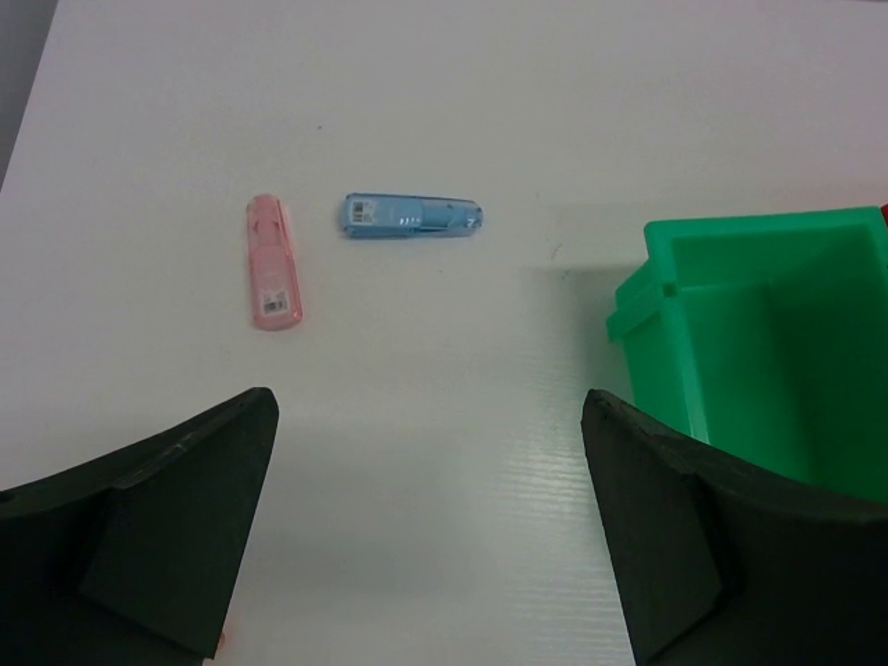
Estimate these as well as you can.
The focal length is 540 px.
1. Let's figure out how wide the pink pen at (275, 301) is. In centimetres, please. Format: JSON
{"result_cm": 2.4}
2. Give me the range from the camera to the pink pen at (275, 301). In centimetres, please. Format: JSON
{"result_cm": 30.6}
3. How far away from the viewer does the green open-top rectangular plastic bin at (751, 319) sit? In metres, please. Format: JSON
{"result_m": 0.322}
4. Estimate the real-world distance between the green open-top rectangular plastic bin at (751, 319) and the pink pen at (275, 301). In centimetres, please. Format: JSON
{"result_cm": 28.0}
